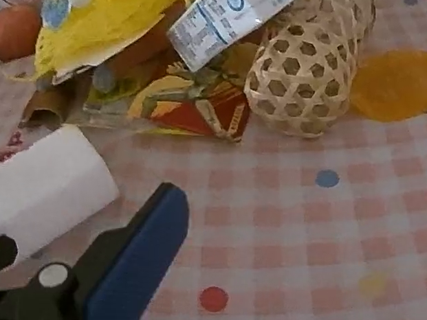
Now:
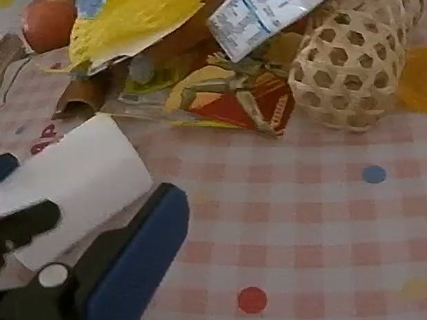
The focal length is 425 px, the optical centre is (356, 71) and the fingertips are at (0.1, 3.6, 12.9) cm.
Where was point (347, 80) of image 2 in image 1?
[300, 89]
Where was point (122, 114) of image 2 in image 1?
[86, 123]
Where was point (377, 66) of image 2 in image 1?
[328, 75]
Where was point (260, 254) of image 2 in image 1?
[222, 255]
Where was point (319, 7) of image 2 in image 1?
[274, 19]
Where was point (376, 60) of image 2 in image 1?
[327, 69]
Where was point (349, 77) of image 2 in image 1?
[302, 85]
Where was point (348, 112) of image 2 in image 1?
[302, 119]
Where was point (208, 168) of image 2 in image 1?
[170, 174]
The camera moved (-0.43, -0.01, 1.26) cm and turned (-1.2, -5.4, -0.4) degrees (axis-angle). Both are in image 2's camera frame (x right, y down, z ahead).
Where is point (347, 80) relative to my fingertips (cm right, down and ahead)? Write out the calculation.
Match in image 1: (300, 89)
Lens distortion: small
Without the rotation = (300, 89) rotated by (1.2, 5.4, 0.4) degrees = (340, 80)
Disparity in x = 340 - 347 = -7 px, too small to triangulate
Estimated depth ≈ 25.2 cm
Right of the camera = (x - centre x) · depth / focal length = (347 - 356) · 25.2 / 425 = -0.5 cm
Down from the camera = (y - centre y) · depth / focal length = (80 - 71) · 25.2 / 425 = 0.5 cm
Offset = (right, down, depth) - fingertips = (-0.5, 0.5, 25.2) - (0.1, 3.6, 12.9) = (-0.6, -3.1, 12.3) cm
Between the fingers? no
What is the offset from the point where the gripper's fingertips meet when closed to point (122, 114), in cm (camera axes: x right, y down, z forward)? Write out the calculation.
Match in image 1: (86, 123)
Lens distortion: too large to triangulate
Estimated depth ≈ 28.9 cm
Right of the camera ≈ -18.0 cm
Down from the camera ≈ 3.3 cm
Offset = (right, down, depth) - fingertips = (-18.0, 3.3, 28.9) - (0.1, 3.6, 12.9) = (-18.1, -0.3, 16.0) cm
Between the fingers? no
